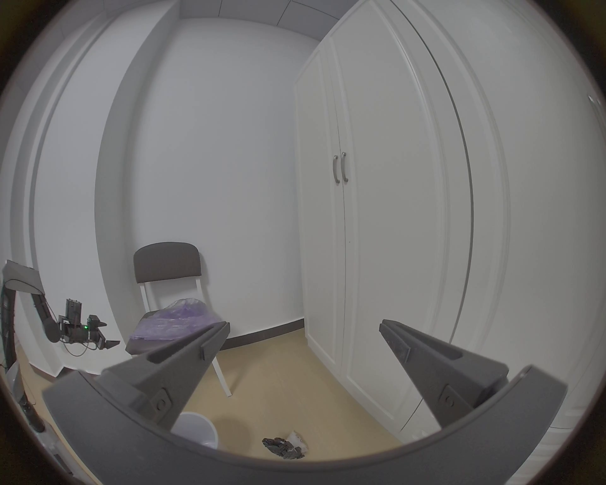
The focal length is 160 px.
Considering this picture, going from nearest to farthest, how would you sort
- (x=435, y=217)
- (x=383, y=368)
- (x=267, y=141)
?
(x=435, y=217) < (x=383, y=368) < (x=267, y=141)

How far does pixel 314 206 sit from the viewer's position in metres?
0.759

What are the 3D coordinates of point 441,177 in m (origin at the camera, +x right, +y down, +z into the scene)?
(0.298, -0.141, 0.269)

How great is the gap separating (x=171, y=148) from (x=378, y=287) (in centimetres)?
127.0

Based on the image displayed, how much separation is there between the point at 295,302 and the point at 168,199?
1116 millimetres

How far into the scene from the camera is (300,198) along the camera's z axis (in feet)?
2.868

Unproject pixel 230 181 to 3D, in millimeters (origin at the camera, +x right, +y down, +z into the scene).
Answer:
(-447, -383, 921)

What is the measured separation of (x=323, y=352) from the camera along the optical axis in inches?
32.51

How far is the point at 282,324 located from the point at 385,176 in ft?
3.912

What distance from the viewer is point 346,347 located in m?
0.634

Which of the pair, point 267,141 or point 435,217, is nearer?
point 435,217

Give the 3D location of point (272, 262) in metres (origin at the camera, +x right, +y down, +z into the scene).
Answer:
(-0.206, 0.130, 1.104)

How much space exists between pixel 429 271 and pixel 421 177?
0.723 ft

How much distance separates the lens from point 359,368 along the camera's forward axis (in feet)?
1.827

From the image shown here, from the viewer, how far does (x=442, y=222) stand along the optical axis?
285 mm

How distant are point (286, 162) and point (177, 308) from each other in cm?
111.3

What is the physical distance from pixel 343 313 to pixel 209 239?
2.752ft

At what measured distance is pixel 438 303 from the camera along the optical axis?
0.299m

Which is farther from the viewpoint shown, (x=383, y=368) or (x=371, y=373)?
(x=371, y=373)

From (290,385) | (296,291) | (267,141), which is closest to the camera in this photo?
(290,385)

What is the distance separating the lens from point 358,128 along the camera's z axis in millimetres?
450

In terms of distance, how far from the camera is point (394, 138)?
351 mm

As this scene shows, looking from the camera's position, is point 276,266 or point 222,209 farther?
point 276,266
